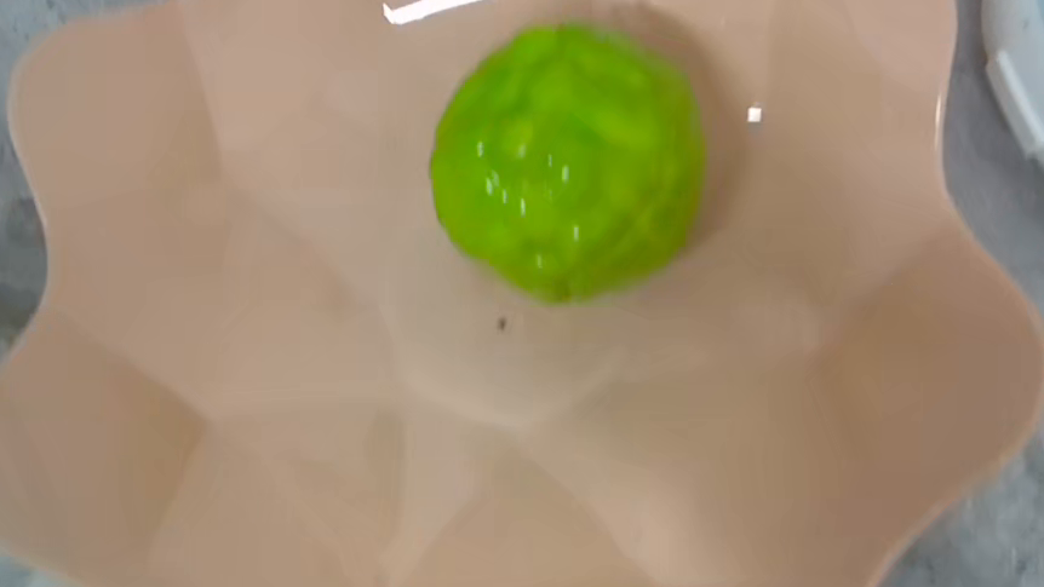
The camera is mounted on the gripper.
Prompt: How broad is the bumpy green ball?
Response: I'd say 2.6 inches.

Prompt: Give me the range from the camera to the bumpy green ball.
Response: Close to 7.4 inches.

